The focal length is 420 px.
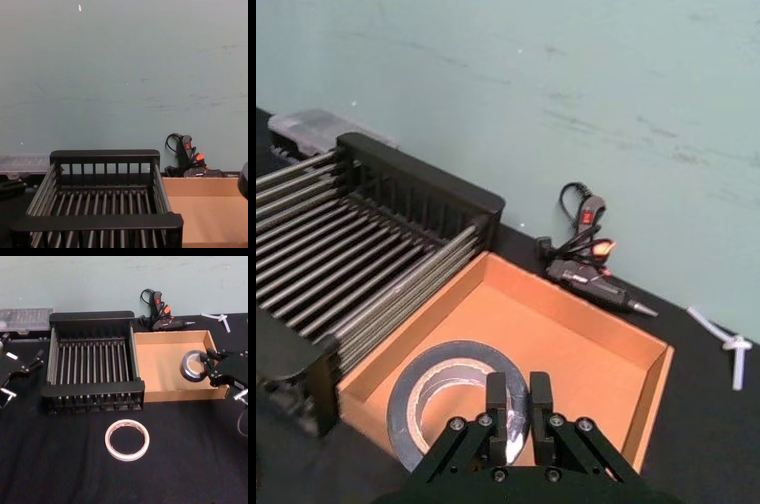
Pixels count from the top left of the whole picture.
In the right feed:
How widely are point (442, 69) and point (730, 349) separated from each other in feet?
1.45

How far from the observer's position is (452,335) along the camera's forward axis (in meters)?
0.38

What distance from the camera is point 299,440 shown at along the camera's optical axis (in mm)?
285

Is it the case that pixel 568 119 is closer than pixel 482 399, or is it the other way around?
pixel 482 399

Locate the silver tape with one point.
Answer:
(446,395)

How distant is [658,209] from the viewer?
0.43 metres

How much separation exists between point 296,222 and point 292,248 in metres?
0.05

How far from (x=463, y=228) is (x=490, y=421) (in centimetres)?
29.8

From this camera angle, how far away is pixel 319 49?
57.1 centimetres

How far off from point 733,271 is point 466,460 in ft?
1.25

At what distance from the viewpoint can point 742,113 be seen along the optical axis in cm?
35.7

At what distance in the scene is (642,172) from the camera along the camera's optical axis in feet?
1.39

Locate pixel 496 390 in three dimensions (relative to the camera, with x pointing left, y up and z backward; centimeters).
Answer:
(0.5, -5.6, -16.7)

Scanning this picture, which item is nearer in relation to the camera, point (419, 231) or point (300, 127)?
point (419, 231)

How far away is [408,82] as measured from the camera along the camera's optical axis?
0.52 meters

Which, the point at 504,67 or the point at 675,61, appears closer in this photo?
the point at 675,61

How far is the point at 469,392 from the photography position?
0.34 meters

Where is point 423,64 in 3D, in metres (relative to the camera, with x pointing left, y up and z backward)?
(0.102, 0.225, -0.496)

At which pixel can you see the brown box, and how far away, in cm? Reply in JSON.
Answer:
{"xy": [569, 331], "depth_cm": 41.5}
